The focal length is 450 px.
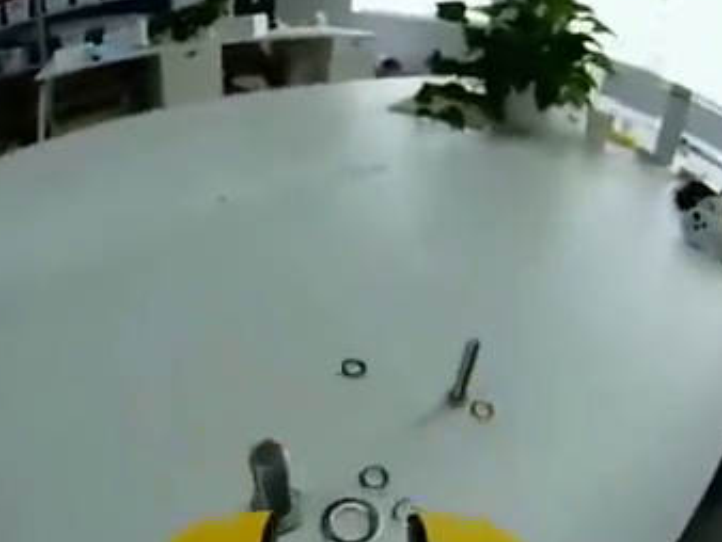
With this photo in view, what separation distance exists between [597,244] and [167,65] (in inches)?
106.87

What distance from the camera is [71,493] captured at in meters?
0.22

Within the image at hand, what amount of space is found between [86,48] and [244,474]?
3.12 metres

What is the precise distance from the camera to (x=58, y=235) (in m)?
0.48

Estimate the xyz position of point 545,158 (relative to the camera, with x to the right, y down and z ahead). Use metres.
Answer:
(0.357, -0.222, 0.807)

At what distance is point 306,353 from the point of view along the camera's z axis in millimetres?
346

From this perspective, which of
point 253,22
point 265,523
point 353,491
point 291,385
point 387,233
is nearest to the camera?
point 265,523

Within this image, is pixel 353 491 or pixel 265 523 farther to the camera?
pixel 353 491

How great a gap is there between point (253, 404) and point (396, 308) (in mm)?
157

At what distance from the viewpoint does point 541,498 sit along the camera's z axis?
9.78 inches

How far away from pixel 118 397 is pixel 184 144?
23.10 inches

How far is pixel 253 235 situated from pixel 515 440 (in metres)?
0.34

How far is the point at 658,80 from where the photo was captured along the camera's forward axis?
182.1 cm

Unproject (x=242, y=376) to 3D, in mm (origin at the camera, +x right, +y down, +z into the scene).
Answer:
(-88, 78, 322)

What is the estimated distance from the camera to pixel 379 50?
359.4 cm

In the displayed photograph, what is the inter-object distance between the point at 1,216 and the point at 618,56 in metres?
2.67

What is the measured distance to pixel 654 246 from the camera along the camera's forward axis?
0.56 meters

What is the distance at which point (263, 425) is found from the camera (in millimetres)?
286

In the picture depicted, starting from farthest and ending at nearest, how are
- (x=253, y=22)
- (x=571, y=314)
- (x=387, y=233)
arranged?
(x=253, y=22)
(x=387, y=233)
(x=571, y=314)

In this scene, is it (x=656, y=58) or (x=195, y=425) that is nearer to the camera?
(x=195, y=425)

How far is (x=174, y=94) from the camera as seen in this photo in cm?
254.5

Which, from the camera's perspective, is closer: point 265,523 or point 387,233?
point 265,523

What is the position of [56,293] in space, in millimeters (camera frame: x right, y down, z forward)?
(-311, 16, 387)
